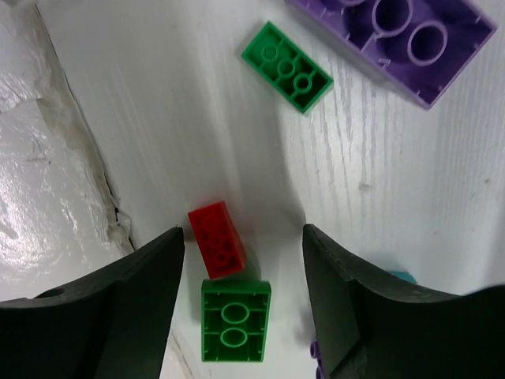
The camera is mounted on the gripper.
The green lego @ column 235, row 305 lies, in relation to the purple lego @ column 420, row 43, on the left side of it in the image.
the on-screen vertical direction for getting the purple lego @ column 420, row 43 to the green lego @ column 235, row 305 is down
